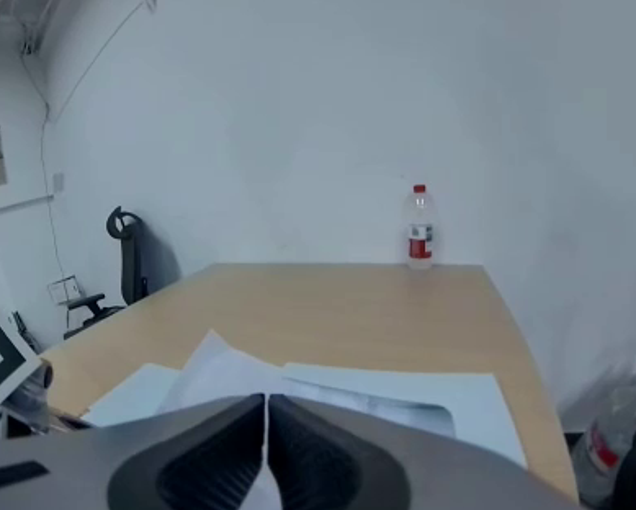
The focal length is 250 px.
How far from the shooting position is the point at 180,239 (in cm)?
105.9

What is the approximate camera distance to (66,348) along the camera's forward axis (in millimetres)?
406

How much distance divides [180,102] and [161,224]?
1.952 ft

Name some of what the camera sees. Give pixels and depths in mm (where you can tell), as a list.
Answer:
- sheet [214,365]
- bottle [421,224]: 660 mm

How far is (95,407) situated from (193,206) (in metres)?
0.876

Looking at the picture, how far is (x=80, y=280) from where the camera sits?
173.2cm

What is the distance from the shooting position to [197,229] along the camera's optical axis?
1.002 meters

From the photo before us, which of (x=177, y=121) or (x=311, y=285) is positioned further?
(x=177, y=121)

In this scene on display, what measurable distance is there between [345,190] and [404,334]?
47.4cm

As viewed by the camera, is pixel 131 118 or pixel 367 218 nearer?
pixel 367 218

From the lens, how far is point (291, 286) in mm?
685

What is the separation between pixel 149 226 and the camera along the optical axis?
1.112m

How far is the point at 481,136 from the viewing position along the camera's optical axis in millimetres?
586

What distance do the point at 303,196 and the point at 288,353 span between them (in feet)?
1.786

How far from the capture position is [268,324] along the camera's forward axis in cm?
49.6

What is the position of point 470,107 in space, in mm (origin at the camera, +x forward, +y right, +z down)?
(572, 411, -386)

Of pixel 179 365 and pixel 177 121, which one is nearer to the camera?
pixel 179 365

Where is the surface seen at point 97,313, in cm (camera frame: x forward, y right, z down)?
(109.0, -131.3, 34.1)
